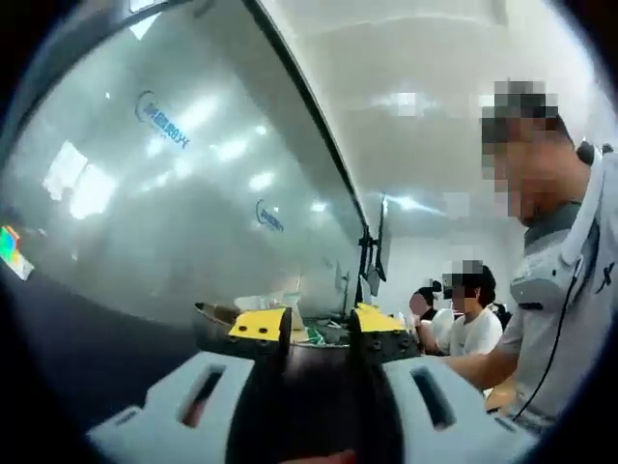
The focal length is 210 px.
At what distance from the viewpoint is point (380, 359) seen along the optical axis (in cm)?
6.9

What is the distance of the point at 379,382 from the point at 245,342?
5.8cm

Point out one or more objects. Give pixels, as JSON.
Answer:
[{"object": "round metal bowl", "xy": [217, 321]}]

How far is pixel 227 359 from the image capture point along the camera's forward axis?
62 millimetres

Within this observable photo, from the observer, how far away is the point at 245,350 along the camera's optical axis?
7.2 centimetres

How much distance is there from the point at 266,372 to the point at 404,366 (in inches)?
2.08

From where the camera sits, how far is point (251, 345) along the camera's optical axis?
2.98 inches

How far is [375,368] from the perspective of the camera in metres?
0.062

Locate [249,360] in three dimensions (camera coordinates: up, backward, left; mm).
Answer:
(-51, -66, 26)

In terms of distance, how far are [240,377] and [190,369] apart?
0.76 inches

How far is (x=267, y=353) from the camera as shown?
0.072 m

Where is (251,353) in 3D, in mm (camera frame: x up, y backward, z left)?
(-51, -71, 26)

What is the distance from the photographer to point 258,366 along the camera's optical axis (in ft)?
0.209

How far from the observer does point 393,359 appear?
0.222 ft
